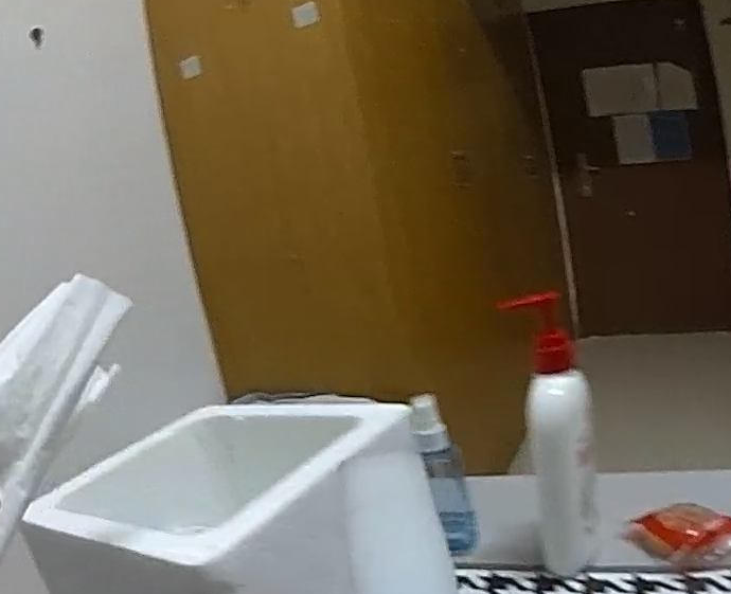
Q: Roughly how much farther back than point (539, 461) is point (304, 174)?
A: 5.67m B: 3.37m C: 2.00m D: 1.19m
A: D
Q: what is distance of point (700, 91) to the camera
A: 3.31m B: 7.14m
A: A
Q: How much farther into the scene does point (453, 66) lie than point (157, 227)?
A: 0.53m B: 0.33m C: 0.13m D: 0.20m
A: A
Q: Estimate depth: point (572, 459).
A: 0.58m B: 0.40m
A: B
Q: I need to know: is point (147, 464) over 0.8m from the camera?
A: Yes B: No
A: B
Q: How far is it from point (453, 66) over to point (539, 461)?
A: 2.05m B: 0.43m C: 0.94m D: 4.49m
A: A
